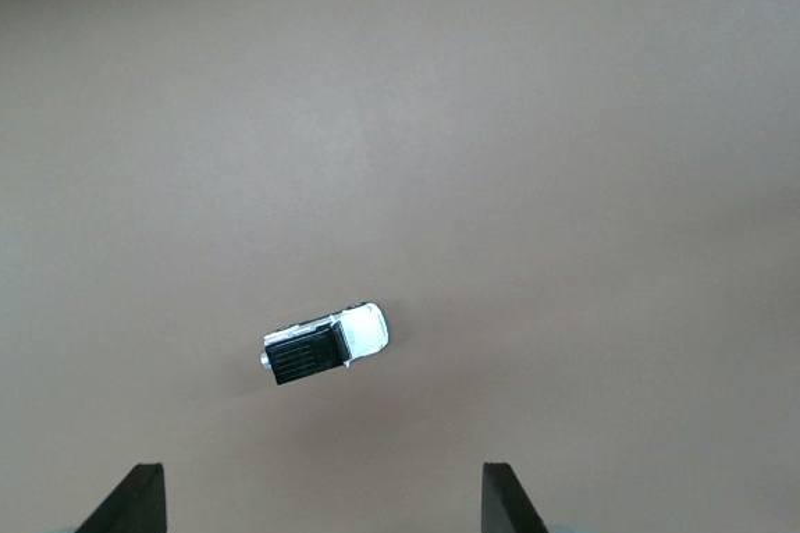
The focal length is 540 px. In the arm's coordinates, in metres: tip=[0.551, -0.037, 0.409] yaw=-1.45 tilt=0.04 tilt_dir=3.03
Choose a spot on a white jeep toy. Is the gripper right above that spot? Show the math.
White jeep toy: pixel (326, 347)
Where the gripper would land: (353, 280)
Error right in the image: about -0.027 m
Error up in the image: about -0.058 m
Image right, in the arm's axes = (cos(yaw), sin(yaw)) = (cos(-1.45), sin(-1.45)) = (0.121, -0.993)
Image up, in the arm's axes = (-sin(yaw), cos(yaw)) = (0.993, 0.121)
Move = error right * image right + error up * image up = -0.027 * (0.121, -0.993) + (-0.058) * (0.993, 0.121) = (-0.061, 0.020) m
New position = tip + move = (0.551, -0.037) + (-0.061, 0.020) = (0.490, -0.017) m
Distance to move = sqrt((-0.061)^2 + 0.020^2) = 0.064 m
Lined up (within 0.02 m)? 0.064 >= 0.02, so no
